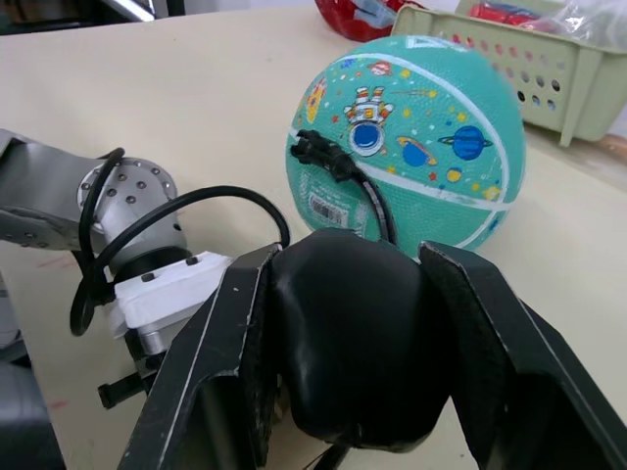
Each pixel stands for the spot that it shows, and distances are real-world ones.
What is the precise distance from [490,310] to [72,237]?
238mm

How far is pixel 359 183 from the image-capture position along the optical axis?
0.749ft

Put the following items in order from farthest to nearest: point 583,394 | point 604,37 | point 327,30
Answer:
point 327,30
point 604,37
point 583,394

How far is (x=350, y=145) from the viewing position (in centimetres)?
23.4

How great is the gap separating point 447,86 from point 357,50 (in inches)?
2.94

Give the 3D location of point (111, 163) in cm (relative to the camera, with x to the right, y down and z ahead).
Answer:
(-12.4, -4.2, 23.2)

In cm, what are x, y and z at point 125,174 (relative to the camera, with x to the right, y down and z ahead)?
(-11.7, -3.6, 23.6)

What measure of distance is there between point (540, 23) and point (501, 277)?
56.1 cm

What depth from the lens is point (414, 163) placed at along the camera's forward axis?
0.226 m

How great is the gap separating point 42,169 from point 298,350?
8.95 inches

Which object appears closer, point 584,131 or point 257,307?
point 257,307

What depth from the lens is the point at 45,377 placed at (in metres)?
0.233

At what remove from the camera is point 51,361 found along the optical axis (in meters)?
0.240

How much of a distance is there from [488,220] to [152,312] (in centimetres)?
20.7

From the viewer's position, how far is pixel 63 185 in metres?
0.225

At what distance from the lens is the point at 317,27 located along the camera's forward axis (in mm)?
745

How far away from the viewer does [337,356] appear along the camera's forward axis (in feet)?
0.224

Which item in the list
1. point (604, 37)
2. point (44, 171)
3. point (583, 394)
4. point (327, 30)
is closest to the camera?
point (583, 394)

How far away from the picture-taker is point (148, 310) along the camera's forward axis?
18.1 cm

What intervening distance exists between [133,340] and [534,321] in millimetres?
184

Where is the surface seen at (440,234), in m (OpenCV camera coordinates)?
(0.079, 0.001, 0.242)

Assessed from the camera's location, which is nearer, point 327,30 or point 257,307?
point 257,307
